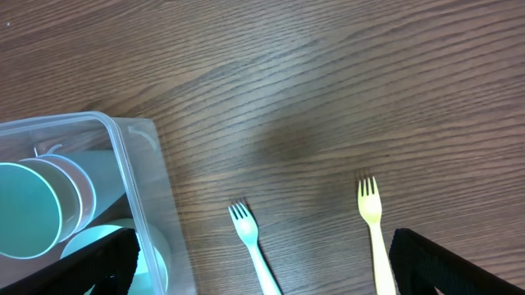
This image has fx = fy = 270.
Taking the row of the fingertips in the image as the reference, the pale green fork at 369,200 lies above it.
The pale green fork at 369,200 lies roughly 9.6 in from the fingertips.
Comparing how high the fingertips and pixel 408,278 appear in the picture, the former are higher.
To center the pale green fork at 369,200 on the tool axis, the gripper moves 4.8 in right and 4.3 in down.
